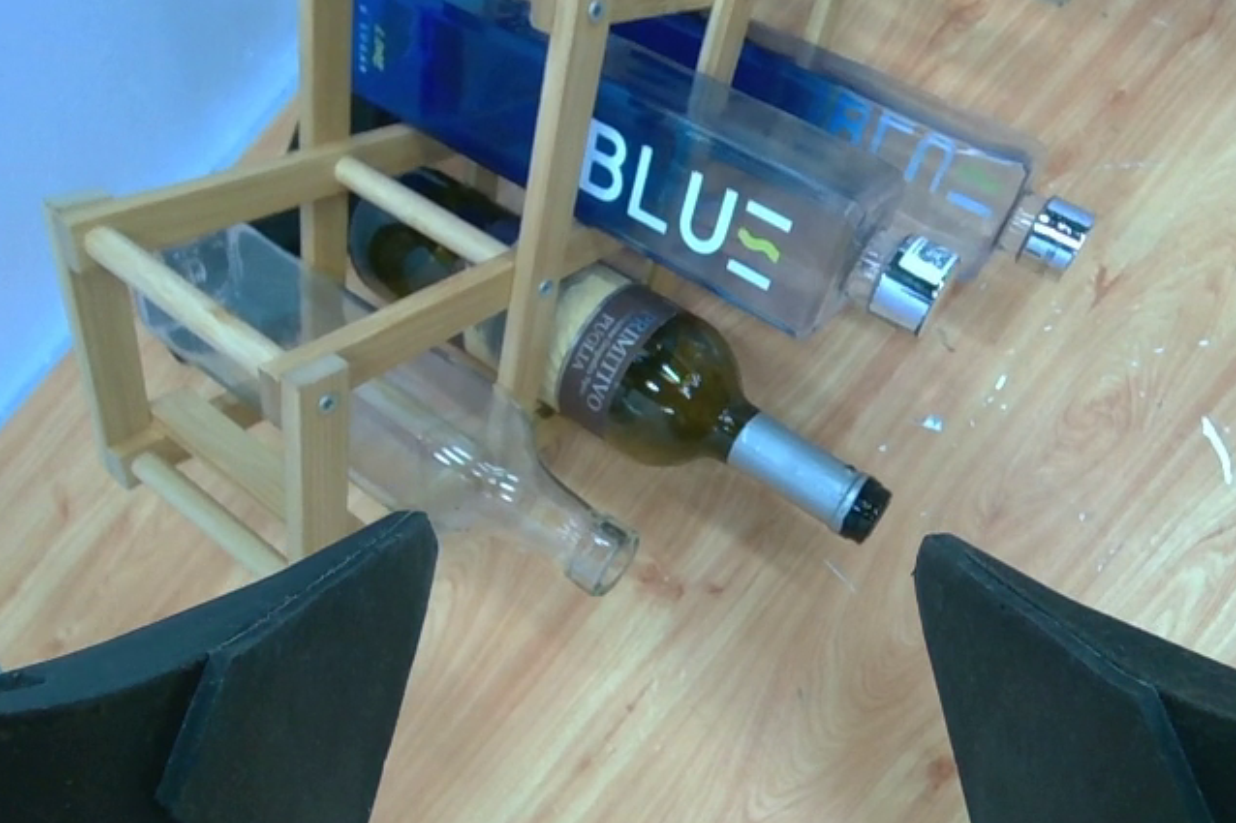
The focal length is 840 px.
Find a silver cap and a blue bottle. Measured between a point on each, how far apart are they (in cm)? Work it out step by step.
Silver cap: at (915, 279), depth ≈ 29.9 cm
Blue bottle: at (725, 188), depth ≈ 30.7 cm
Gap across the image ≈ 7.6 cm
Depth gap = 30.7 - 29.9 = 0.8 cm
Distance = √(gap across the image² + depth gap²) = √(7.6² + 0.8²) = 7.6 cm
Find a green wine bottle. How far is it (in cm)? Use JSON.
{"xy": [640, 382], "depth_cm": 36.5}
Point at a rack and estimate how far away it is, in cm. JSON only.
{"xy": [109, 231], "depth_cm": 28.2}
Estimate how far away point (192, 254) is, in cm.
35.0
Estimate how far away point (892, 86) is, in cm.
39.7
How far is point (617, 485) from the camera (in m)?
0.471
